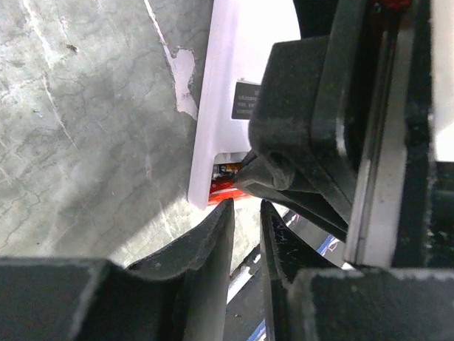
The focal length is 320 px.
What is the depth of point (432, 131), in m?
0.043
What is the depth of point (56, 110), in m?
0.111
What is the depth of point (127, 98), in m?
0.128
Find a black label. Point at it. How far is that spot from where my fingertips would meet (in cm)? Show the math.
Where the fingertips would meet: pixel (246, 206), depth: about 14.9 cm
Black label: pixel (246, 89), depth: about 15.1 cm
Forward = object depth - fingertip depth = 15.1 - 14.9 = 0.2 cm
Right of the fingertips: about 0.0 cm
Down from the fingertips: about -5.5 cm
Straight-line distance = sqrt(forward^2 + right^2 + down^2) = sqrt(0.2^2 + 0.0^2 + (-5.5)^2) = 5.5 cm
